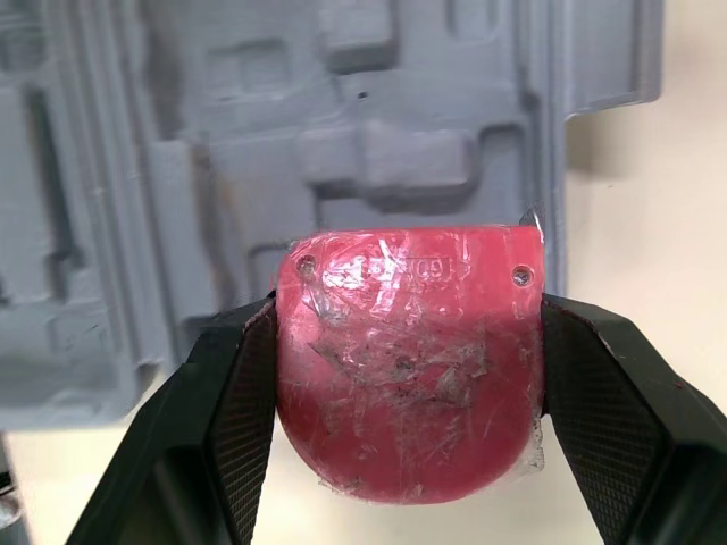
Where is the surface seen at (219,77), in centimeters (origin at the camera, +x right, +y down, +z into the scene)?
(-4.3, -5.8, 13.0)

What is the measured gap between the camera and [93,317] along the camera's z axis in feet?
0.462

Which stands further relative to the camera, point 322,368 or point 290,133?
point 290,133

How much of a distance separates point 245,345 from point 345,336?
21mm

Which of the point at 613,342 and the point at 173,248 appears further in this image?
the point at 173,248

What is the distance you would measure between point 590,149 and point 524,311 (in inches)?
2.95

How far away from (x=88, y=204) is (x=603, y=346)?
132mm

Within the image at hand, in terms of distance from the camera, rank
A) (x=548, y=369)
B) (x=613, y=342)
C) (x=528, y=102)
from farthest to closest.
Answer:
(x=528, y=102)
(x=548, y=369)
(x=613, y=342)

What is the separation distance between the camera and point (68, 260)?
0.439 ft

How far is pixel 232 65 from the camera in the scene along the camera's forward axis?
129mm

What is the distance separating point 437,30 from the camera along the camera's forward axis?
12.4 cm

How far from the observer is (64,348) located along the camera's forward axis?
0.145 m

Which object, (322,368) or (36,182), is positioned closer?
(322,368)

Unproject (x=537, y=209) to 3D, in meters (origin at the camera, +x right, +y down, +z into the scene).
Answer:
(0.049, -0.018, 0.128)

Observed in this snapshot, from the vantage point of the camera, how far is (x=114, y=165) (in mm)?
124

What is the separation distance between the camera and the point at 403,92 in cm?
12.8

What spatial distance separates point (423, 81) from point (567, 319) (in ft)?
0.264

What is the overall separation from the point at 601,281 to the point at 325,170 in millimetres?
96

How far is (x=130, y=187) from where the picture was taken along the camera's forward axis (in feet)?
0.414

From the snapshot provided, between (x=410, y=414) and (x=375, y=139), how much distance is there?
0.079 metres

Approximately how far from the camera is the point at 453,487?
88mm

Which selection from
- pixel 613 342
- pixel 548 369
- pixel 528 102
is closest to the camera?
pixel 613 342

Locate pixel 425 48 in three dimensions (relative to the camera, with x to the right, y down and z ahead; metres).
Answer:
(0.017, -0.064, 0.125)
